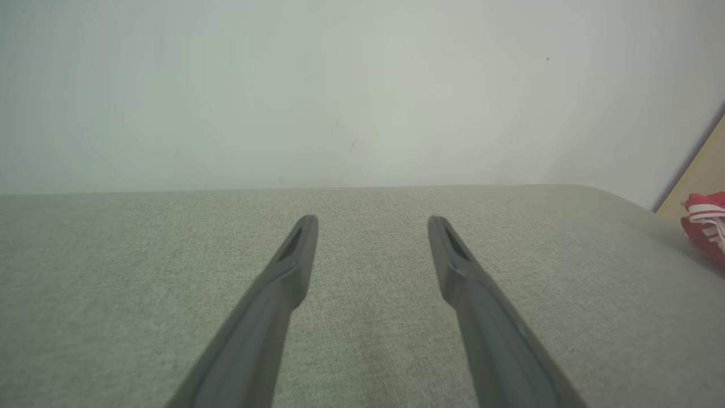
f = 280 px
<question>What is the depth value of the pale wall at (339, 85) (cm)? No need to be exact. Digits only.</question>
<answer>43</answer>
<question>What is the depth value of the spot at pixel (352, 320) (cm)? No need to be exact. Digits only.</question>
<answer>16</answer>
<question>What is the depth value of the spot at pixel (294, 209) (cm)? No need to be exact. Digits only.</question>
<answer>26</answer>
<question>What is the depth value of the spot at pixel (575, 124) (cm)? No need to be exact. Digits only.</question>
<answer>64</answer>
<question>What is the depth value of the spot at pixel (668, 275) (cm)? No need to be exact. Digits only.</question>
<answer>25</answer>
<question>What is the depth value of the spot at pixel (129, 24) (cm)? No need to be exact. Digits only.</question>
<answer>31</answer>
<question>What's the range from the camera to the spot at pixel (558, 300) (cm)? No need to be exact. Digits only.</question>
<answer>20</answer>
